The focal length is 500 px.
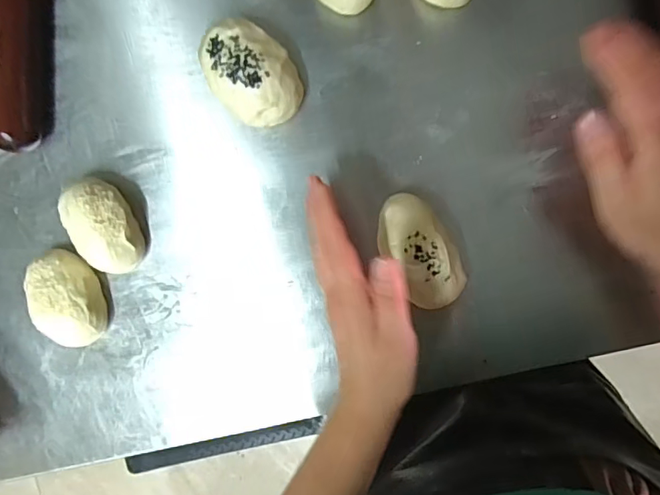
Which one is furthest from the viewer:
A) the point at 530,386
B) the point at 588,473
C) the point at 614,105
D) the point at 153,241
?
the point at 530,386

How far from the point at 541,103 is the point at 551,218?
3.71 inches

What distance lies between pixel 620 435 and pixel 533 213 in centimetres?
24.5

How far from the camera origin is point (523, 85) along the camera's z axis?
403mm

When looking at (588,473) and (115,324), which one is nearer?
(588,473)

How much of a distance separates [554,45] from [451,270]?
198 mm

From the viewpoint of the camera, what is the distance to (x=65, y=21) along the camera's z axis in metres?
0.438

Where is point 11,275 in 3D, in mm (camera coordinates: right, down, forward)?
(-291, 26, 460)

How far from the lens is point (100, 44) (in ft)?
1.470

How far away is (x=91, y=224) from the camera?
0.398m

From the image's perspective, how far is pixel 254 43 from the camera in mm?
379

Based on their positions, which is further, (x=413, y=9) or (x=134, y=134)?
(x=134, y=134)

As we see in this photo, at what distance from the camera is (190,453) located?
136.2 centimetres

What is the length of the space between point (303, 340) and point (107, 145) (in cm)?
26.1

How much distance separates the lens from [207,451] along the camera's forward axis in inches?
53.56

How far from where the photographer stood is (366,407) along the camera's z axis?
32.3cm

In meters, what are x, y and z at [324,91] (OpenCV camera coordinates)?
(-0.005, -0.129, 0.416)

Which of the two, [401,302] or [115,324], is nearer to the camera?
[401,302]

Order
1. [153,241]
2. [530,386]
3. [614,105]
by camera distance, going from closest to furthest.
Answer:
[614,105], [153,241], [530,386]

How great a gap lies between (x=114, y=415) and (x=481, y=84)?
1.418ft

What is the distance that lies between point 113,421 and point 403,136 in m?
0.365

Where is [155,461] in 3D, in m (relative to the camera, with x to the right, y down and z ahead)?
(-0.474, 0.584, 1.362)

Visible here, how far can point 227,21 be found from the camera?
0.388m
